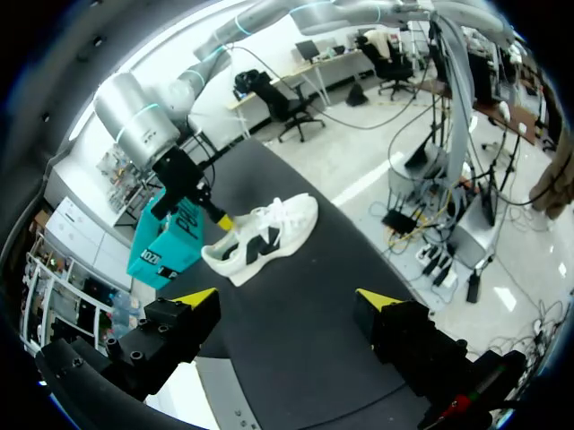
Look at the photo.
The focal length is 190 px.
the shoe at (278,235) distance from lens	40.0 cm
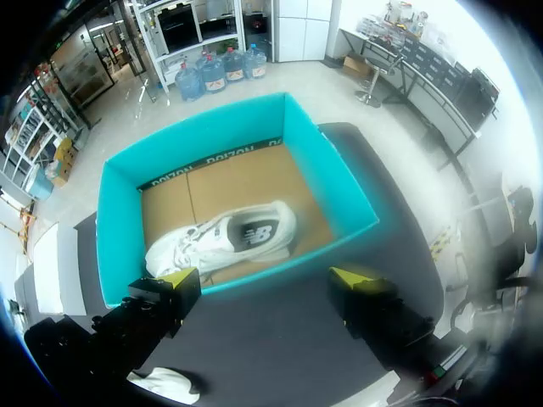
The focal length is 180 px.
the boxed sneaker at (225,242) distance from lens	22.8 cm
